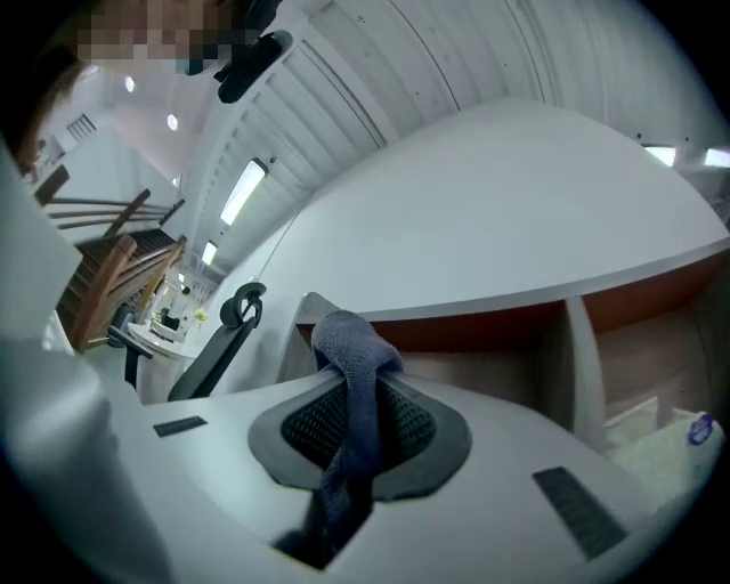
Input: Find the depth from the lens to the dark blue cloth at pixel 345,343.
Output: That's 10.0 centimetres.
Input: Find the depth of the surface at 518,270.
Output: That's 22.2 centimetres.
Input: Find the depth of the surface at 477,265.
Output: That's 27.3 centimetres.
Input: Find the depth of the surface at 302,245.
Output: That's 88.7 centimetres.
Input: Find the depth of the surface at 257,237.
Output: That's 256.2 centimetres.
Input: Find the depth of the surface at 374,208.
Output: That's 62.0 centimetres.
